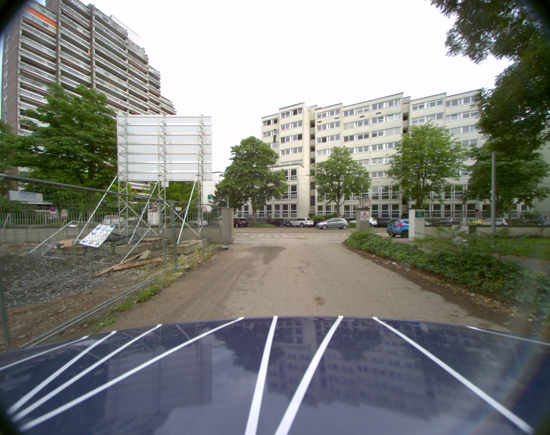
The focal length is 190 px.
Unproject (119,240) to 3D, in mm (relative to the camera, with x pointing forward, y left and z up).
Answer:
(8047, 6528, -862)

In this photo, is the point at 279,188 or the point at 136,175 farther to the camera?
the point at 279,188

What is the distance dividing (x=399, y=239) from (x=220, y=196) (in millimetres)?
28516

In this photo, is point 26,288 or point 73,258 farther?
point 73,258

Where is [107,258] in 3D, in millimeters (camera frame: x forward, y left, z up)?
(7316, 6377, -1462)

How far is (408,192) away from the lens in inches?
1385

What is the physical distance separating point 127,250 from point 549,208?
217ft

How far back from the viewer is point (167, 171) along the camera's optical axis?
10179 mm

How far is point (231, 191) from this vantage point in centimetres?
3236

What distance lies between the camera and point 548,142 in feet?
17.5

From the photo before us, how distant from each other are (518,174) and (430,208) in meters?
26.6

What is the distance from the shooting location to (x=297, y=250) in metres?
9.23

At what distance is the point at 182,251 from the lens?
7.46 metres

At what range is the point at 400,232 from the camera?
13954 mm

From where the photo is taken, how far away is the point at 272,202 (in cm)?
4030

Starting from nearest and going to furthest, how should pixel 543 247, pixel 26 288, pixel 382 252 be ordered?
1. pixel 26 288
2. pixel 382 252
3. pixel 543 247

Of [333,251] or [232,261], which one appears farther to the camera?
[333,251]

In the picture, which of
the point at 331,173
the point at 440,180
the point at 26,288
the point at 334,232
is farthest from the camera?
the point at 440,180

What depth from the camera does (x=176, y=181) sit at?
401 inches

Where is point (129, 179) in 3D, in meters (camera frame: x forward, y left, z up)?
(10.18, 7.70, 2.12)

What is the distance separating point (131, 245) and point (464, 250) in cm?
1098

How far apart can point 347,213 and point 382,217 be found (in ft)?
22.3

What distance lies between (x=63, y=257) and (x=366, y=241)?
11.9 meters
